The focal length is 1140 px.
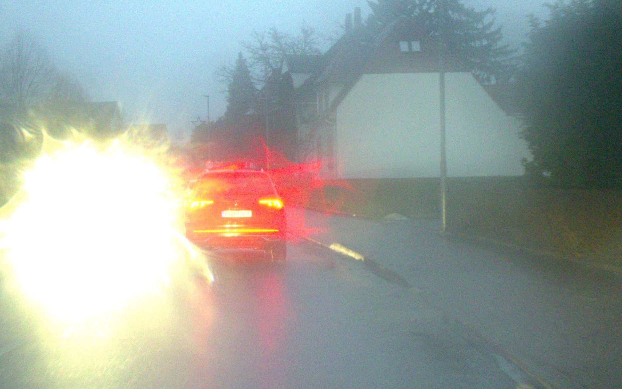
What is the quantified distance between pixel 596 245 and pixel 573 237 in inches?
38.4

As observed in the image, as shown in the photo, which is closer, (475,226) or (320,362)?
(320,362)

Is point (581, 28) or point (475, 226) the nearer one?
point (581, 28)

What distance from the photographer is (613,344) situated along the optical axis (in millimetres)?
9745

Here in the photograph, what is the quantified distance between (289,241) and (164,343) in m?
8.70

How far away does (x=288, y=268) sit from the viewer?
19.2 m

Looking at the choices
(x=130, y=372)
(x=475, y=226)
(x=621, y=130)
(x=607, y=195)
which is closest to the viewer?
(x=130, y=372)

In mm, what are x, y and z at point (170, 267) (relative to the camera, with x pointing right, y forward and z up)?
(-2374, 19187, -1219)

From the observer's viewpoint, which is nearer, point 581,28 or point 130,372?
point 130,372

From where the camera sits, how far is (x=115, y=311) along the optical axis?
42.8 feet

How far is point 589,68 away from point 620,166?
1603 millimetres

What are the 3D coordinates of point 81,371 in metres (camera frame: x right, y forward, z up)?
(-1.85, 9.20, -1.42)

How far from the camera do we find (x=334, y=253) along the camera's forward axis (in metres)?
19.2

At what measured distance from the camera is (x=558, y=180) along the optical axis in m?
20.5

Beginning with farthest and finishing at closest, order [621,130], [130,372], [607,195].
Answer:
[607,195], [621,130], [130,372]

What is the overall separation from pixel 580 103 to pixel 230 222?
621 centimetres

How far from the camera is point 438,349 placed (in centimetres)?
1029

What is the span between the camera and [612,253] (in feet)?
50.8

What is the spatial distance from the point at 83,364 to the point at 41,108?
6016 cm

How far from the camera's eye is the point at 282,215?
63.2ft

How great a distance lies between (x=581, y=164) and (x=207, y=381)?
37.6 feet

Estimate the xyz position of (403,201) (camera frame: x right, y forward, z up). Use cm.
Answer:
(277, 3426, -21)

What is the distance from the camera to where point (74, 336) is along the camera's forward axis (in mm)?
11114
